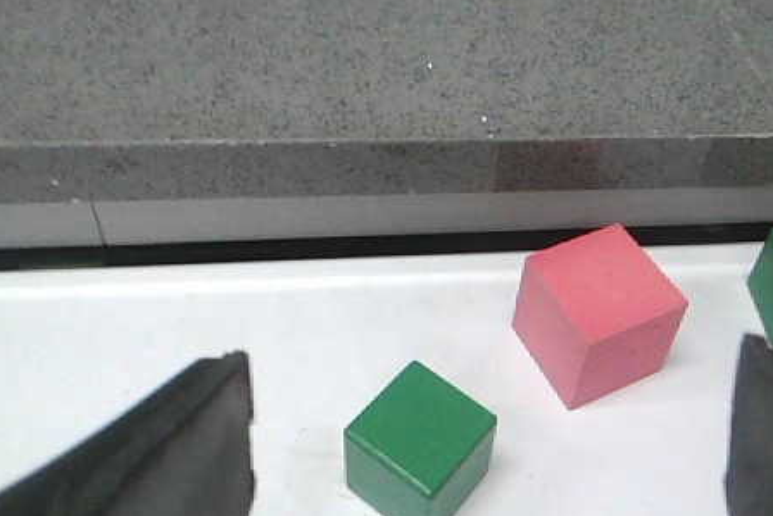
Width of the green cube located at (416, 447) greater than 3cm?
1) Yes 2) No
1
